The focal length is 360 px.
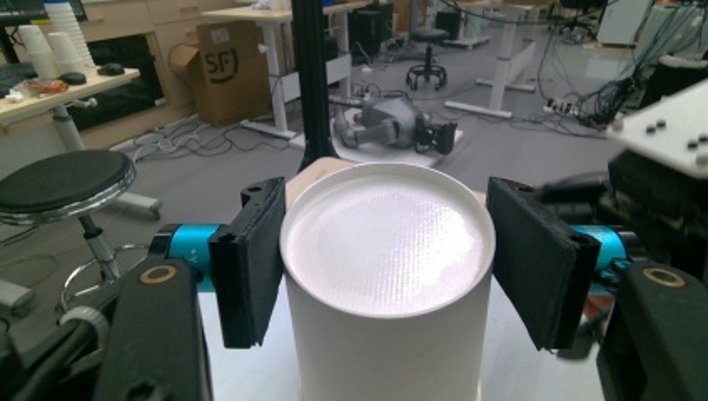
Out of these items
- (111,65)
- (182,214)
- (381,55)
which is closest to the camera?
(111,65)

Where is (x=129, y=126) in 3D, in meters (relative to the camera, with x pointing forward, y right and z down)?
(2.382, -1.487, -0.492)

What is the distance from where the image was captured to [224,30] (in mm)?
2278

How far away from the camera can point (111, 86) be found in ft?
4.24

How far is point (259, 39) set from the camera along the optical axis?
2.43 m

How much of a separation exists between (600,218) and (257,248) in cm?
23.5

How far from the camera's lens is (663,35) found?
7.554ft

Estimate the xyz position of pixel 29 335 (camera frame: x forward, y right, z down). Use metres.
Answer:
(1.156, -1.043, 0.431)

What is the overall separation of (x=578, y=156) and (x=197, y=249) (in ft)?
7.88

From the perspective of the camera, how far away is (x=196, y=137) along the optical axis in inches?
93.70

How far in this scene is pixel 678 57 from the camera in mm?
2207

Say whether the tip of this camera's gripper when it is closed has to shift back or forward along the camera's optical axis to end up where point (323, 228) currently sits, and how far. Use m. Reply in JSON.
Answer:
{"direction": "back", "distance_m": 0.019}

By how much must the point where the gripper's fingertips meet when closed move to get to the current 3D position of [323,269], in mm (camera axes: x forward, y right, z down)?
(-29, -17, 9)

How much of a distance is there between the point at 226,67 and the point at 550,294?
8.627 feet

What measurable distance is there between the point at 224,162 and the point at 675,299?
7.172 ft

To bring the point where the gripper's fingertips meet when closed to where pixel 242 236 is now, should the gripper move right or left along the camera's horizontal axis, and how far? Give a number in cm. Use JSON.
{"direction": "left", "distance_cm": 3.2}

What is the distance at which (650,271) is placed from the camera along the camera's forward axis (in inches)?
2.62

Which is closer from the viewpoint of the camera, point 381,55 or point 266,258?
point 266,258

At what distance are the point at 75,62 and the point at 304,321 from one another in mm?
1651

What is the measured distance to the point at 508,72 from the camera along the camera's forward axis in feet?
7.98

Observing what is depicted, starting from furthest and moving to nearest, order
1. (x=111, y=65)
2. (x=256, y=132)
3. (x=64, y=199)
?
(x=256, y=132) > (x=111, y=65) > (x=64, y=199)

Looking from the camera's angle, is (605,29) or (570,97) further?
(605,29)

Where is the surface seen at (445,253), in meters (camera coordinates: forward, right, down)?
(0.087, 0.022, 0.013)

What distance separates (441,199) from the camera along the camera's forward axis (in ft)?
0.33

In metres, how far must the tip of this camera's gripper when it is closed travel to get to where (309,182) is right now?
0.58

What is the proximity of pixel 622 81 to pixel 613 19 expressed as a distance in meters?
2.31

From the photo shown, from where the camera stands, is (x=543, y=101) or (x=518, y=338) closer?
(x=518, y=338)
